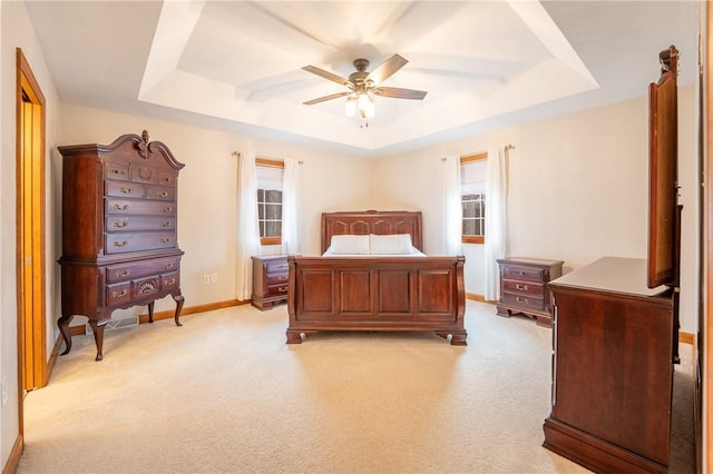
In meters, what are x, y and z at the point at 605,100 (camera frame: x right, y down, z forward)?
(2.72, -1.49, 3.65)

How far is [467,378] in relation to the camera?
2.57 metres

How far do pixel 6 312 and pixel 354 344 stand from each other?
2.49 meters

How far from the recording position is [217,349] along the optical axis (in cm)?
322

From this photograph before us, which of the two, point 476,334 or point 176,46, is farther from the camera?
point 476,334

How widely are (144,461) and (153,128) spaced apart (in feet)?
12.4

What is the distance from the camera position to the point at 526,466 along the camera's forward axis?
1.64 m

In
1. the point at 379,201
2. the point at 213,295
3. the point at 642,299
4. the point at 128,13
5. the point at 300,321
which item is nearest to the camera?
the point at 642,299

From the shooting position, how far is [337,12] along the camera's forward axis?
270cm

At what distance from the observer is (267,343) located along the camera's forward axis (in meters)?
3.39

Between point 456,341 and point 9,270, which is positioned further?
point 456,341

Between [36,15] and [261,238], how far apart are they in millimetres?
3432

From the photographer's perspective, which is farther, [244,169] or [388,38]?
[244,169]

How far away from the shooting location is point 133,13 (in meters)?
2.15

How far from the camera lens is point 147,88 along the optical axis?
3.49m

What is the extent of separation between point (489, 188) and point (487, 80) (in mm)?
1454

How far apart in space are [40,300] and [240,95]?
9.90 ft

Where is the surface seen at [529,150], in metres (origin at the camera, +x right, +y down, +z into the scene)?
(2.32, -1.16, 4.47)

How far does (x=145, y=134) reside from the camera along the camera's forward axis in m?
3.40

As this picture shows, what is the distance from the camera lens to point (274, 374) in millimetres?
2680

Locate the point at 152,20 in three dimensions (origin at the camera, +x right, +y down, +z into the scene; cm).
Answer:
(-136, -144, 222)

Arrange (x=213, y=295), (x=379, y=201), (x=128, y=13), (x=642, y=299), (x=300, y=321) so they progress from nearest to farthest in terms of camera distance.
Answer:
(x=642, y=299) → (x=128, y=13) → (x=300, y=321) → (x=213, y=295) → (x=379, y=201)

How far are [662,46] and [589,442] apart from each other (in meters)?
2.84
